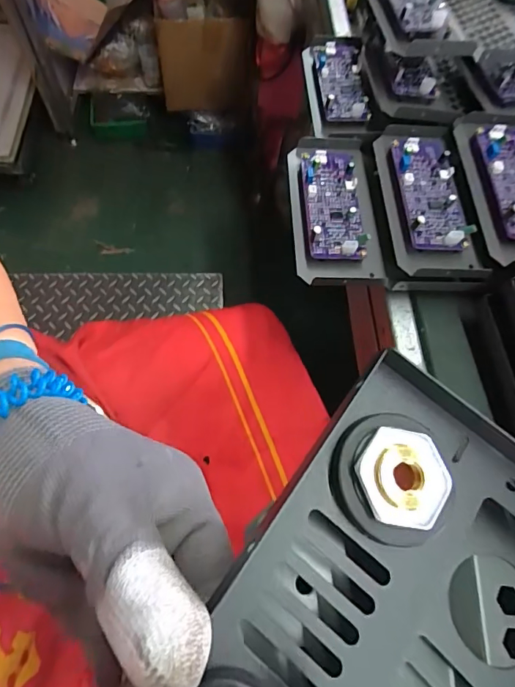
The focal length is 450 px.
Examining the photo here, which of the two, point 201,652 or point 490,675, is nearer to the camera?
point 201,652

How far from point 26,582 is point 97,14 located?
4.258 feet

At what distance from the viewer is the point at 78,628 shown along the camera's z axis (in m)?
0.186

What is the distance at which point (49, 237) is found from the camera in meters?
1.220

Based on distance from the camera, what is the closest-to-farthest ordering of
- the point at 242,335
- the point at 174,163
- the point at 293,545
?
the point at 293,545
the point at 242,335
the point at 174,163

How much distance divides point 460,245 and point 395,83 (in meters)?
0.174

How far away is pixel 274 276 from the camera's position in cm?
131.2

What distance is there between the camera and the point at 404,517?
14.8 centimetres

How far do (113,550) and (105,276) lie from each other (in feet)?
3.730

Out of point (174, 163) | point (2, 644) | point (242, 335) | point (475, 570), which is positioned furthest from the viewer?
point (174, 163)

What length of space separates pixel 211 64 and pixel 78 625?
4.520 feet

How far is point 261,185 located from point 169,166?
13.17 inches

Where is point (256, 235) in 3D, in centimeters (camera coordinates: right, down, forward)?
(-0.6, -33.7, 132.9)

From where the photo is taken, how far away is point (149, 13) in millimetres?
1201

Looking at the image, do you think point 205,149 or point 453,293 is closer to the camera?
point 453,293

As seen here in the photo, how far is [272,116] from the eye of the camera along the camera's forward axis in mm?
944

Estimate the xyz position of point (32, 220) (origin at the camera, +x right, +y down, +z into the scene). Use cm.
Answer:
(-63.6, -35.5, 121.0)

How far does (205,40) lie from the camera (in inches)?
43.08

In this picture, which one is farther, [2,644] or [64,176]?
[64,176]

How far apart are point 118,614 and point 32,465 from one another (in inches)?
2.19

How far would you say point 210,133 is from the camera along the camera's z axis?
1324mm

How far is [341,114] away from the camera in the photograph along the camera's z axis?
0.425 m

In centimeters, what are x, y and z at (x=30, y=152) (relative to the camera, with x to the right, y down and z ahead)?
(-75.4, -63.6, 137.9)
